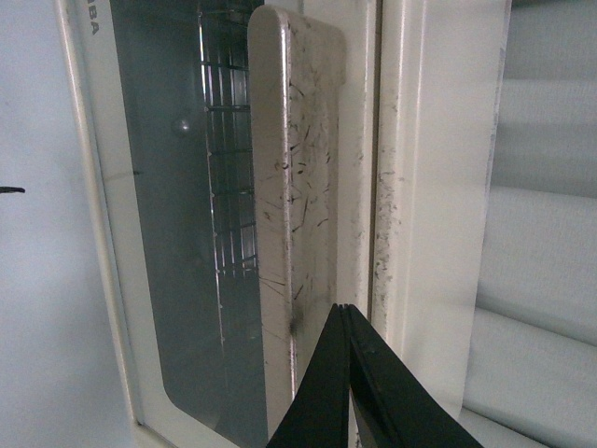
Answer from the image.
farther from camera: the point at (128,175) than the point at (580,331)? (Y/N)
N.
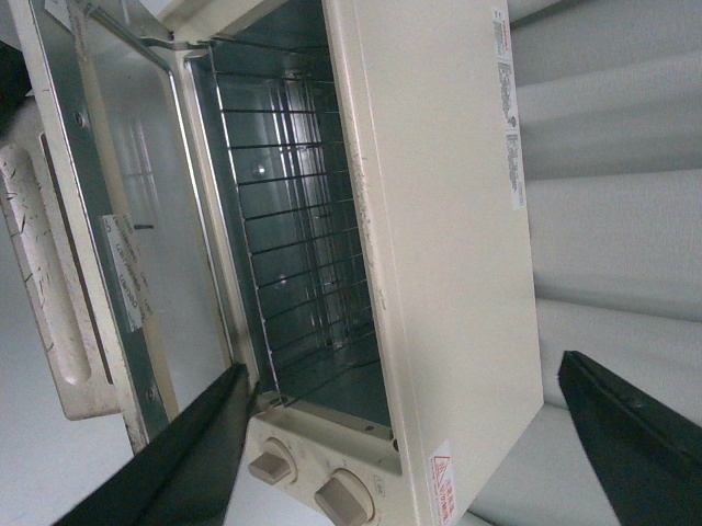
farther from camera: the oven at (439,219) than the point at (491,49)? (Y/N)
N.
